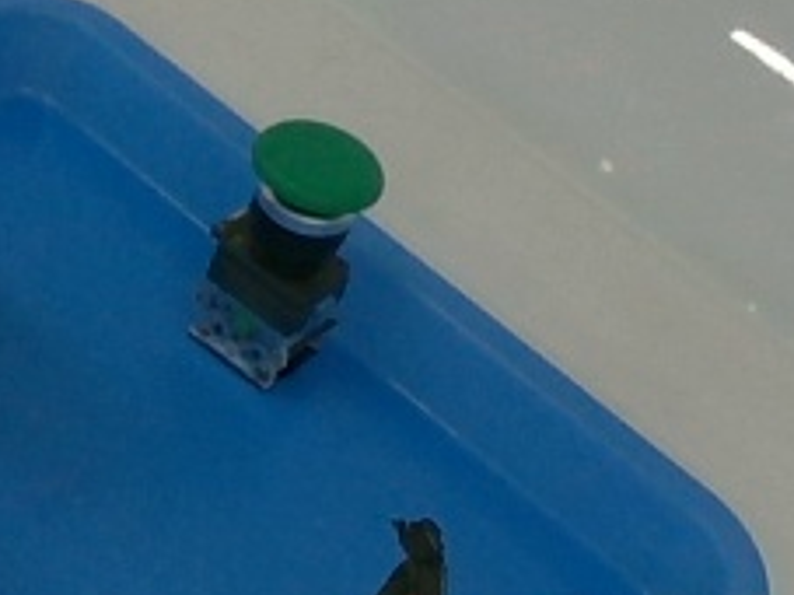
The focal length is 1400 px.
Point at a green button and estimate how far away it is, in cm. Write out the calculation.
Location: (316, 166)
Endpoints: (257, 140), (376, 199)
Size in the image = √((376 − 257)² + (199 − 140)²) = 133 px
Real size ≈ 3.7 cm
Depth = focal length × real size / size in the image = 1400 × 3.7 / 133 = 38.9 cm
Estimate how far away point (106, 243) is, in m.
0.443
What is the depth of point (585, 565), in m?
0.422
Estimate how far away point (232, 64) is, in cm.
55.2
